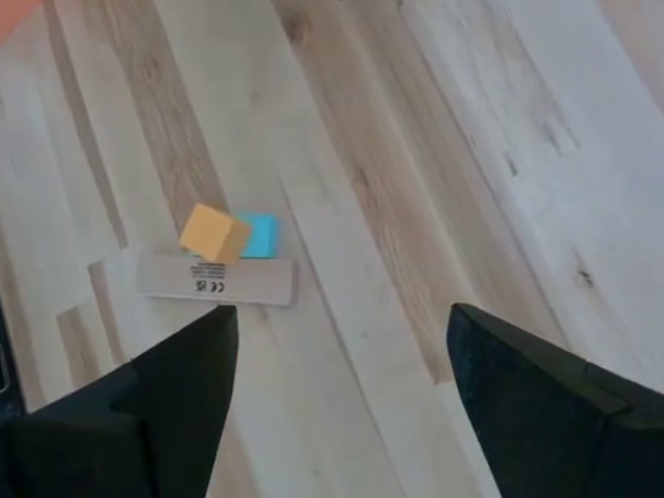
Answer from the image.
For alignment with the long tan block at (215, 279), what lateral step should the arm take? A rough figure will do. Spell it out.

Left by three inches.

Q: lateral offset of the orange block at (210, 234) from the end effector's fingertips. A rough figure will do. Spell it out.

Left by three inches.

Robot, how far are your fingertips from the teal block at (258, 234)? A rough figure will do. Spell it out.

Eight inches.

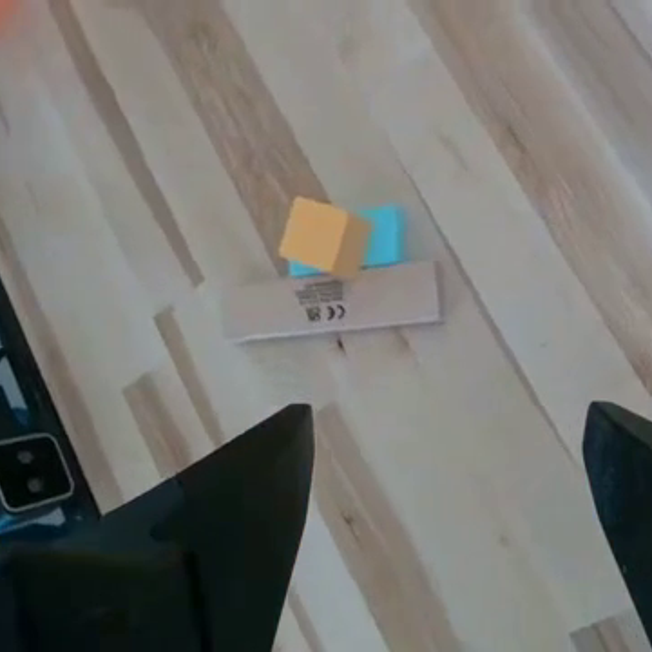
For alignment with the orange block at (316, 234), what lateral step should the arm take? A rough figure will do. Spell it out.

Left by two inches.

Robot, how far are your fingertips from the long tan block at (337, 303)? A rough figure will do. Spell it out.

Eight inches.

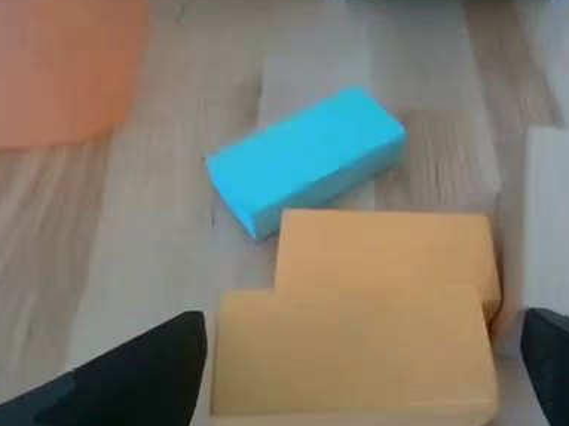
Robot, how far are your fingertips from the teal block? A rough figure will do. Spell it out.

Three inches.

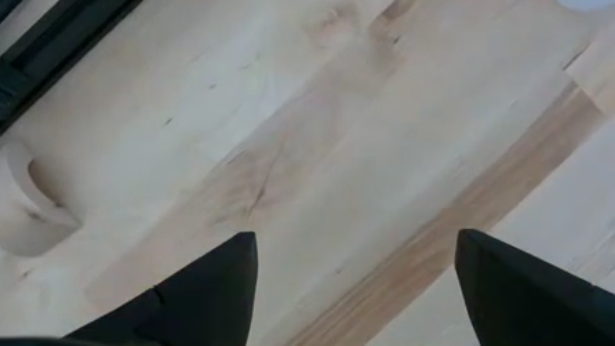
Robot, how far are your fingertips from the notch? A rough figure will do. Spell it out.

Eight inches.

